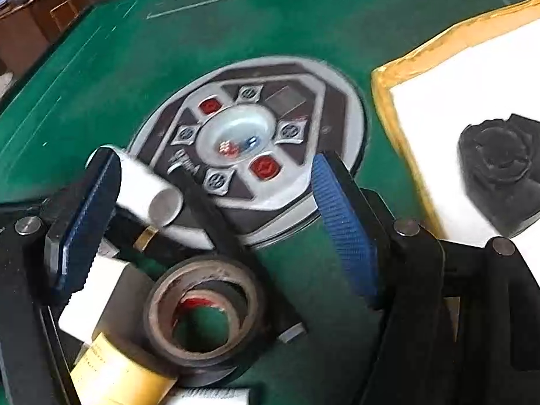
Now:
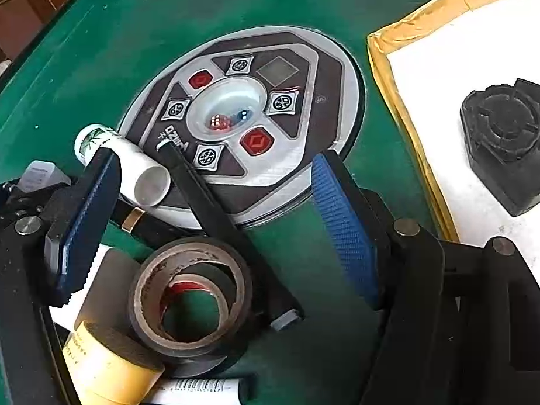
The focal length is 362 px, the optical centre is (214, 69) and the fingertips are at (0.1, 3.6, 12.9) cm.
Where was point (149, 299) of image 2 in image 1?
[163, 313]
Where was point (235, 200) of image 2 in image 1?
[244, 222]
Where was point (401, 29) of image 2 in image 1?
[404, 65]
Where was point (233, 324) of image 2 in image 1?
[244, 337]
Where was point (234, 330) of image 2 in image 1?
[244, 342]
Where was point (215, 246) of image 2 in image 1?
[226, 263]
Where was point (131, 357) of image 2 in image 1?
[147, 365]
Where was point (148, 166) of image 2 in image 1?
[160, 188]
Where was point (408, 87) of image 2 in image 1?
[409, 120]
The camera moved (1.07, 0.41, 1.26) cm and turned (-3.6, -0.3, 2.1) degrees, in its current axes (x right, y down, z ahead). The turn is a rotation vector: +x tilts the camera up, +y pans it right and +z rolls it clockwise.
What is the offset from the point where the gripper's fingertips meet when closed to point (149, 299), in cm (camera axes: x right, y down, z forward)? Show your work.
Match in image 1: (163, 313)
Lens distortion: too large to triangulate
Depth ≈ 14.4 cm
Right of the camera ≈ -3.1 cm
Down from the camera ≈ 10.9 cm
Offset = (right, down, depth) − fingertips = (-3.1, 10.9, 14.4) − (0.1, 3.6, 12.9) = (-3.2, 7.3, 1.5) cm
Would closing now pinch that exact spot? no
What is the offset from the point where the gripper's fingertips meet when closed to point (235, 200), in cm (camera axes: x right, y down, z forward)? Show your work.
Match in image 1: (244, 222)
Lens distortion: too large to triangulate
Depth ≈ 20.5 cm
Right of the camera ≈ 1.2 cm
Down from the camera ≈ 7.8 cm
Offset = (right, down, depth) − fingertips = (1.2, 7.8, 20.5) − (0.1, 3.6, 12.9) = (1.1, 4.2, 7.6) cm
Would closing now pinch that exact spot? no
